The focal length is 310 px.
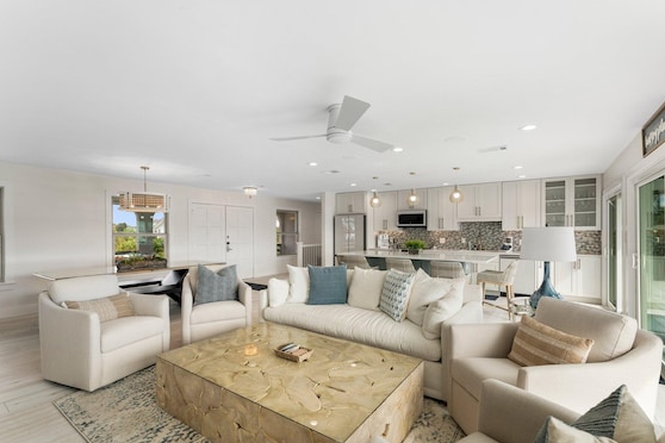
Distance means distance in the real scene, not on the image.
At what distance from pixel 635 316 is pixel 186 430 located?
464 cm

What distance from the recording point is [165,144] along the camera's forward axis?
12.1ft

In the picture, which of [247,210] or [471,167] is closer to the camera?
[471,167]

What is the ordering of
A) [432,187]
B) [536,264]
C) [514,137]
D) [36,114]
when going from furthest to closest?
[432,187]
[536,264]
[514,137]
[36,114]

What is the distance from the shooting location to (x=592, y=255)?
5.67 meters

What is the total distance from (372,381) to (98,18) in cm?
242

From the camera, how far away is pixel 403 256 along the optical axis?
5.53 m

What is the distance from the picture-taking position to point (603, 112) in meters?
2.68

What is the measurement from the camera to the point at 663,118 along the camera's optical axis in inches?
98.0

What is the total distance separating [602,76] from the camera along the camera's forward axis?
81.6 inches

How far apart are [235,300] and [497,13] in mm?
3571

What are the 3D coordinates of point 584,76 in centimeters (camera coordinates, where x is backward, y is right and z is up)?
(-207, 165, 94)

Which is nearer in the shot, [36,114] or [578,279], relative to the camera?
[36,114]

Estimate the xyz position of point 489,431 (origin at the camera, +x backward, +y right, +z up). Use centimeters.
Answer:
(-131, 67, -90)

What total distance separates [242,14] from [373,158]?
310 centimetres

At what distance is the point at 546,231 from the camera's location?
271 centimetres

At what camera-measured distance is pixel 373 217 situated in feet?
26.4

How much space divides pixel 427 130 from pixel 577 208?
461 centimetres

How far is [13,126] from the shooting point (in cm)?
310

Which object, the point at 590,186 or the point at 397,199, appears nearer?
the point at 590,186

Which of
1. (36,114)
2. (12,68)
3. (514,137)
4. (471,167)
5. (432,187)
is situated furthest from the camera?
(432,187)

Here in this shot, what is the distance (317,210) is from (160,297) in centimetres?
772

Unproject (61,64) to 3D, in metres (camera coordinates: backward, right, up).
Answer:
(-1.97, -1.66, 0.96)
